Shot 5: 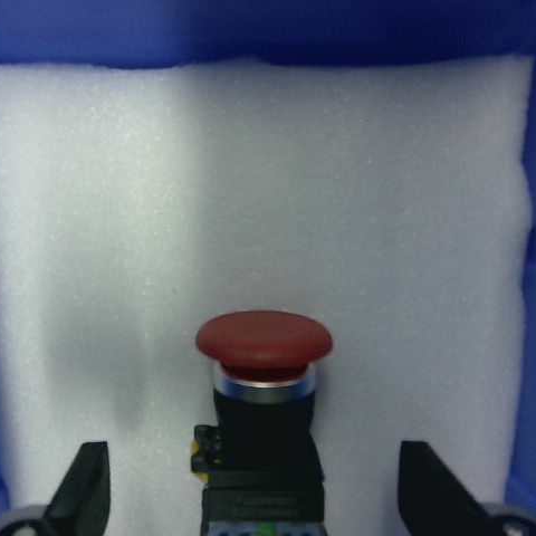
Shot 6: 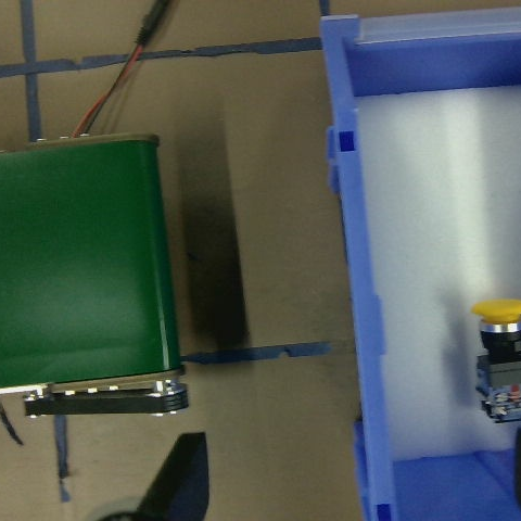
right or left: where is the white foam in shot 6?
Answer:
right
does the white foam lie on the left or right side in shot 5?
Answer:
left
